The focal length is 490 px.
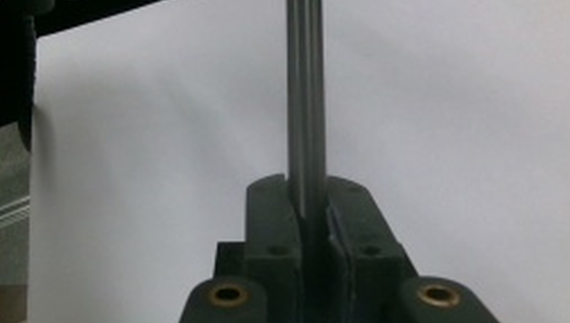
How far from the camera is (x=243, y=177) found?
0.277 metres

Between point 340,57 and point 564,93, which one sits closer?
point 564,93

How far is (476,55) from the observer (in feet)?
1.083

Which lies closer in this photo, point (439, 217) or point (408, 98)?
point (439, 217)

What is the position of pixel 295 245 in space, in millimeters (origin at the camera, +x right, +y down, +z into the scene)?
(2, 14, 82)

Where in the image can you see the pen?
[304,62]

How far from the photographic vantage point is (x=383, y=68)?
336 millimetres

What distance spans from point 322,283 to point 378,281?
18 millimetres

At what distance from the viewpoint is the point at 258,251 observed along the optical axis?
0.079 metres

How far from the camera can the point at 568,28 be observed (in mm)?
336

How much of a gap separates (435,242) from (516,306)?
1.66 inches

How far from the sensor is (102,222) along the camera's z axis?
0.266m

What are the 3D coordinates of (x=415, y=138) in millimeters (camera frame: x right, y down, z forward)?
(72, -12, 279)

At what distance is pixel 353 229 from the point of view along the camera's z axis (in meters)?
0.086

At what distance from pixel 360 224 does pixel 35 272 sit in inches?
8.59

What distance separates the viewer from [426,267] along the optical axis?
0.705ft

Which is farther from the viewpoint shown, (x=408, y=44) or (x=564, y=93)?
(x=408, y=44)

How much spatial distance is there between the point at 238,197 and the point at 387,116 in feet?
0.337
